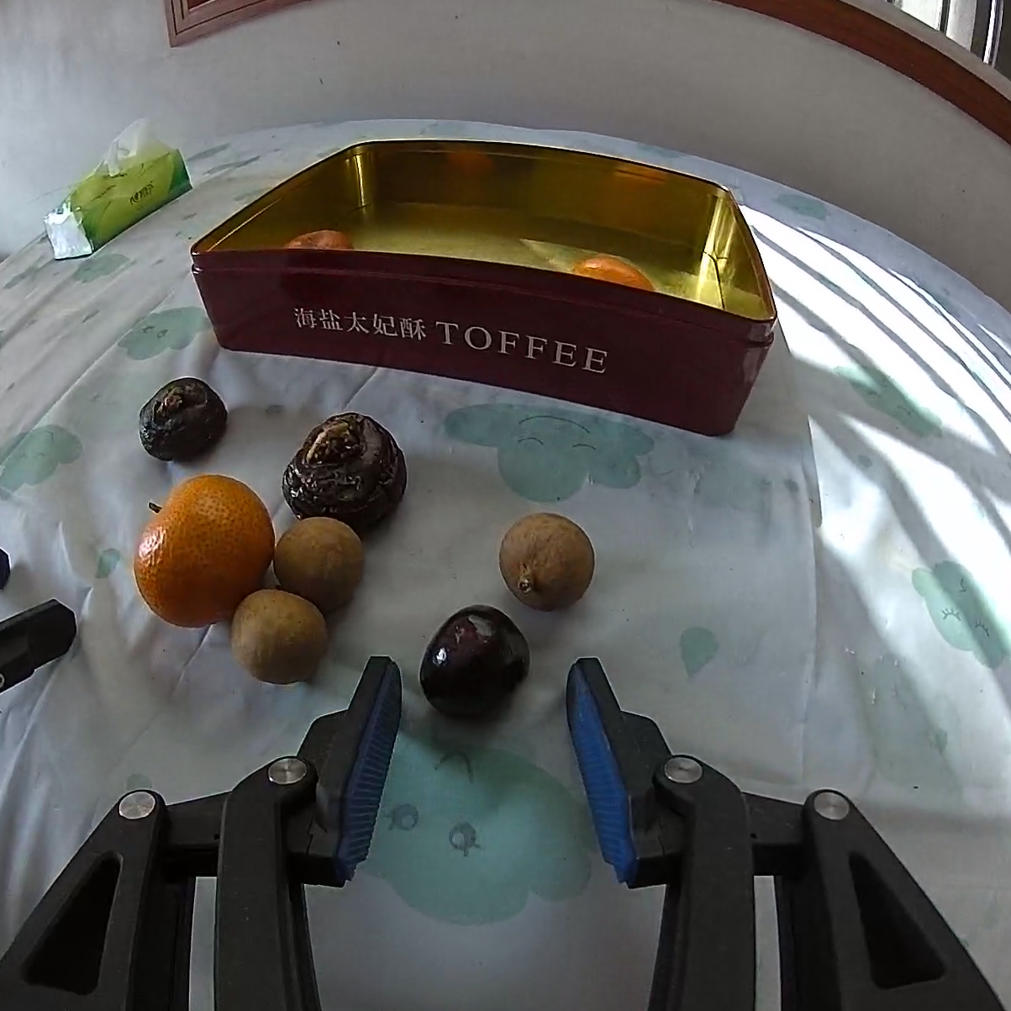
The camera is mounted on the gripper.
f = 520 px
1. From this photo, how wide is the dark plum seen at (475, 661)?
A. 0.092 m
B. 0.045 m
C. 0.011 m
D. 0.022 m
D. 0.022 m
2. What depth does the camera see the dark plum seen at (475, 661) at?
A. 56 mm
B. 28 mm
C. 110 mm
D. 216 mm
C. 110 mm
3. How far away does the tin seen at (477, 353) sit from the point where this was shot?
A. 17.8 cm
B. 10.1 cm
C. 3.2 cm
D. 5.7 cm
A. 17.8 cm
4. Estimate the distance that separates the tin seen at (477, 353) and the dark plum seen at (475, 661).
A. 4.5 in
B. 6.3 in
A. 4.5 in
